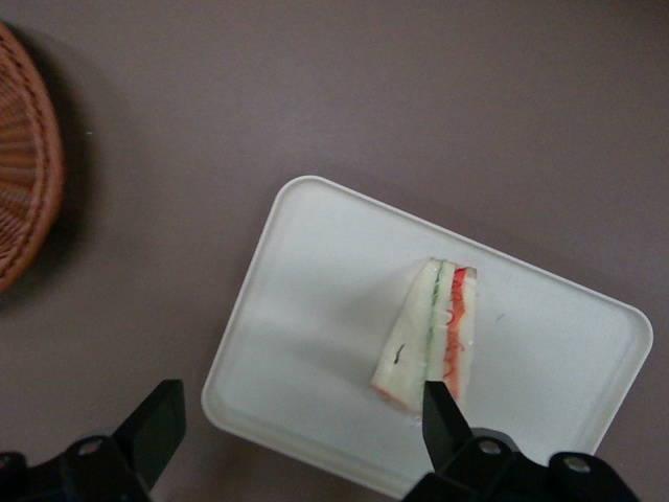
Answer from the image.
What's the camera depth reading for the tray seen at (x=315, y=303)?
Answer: about 38.8 cm
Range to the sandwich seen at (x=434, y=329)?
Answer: about 38.6 cm
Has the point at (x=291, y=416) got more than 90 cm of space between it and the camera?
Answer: no
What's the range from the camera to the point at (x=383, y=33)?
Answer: about 35.7 cm
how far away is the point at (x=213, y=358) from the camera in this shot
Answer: about 40.1 cm
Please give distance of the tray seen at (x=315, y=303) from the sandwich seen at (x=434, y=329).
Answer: about 11.6 cm
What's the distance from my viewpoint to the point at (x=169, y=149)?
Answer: about 37.7 cm
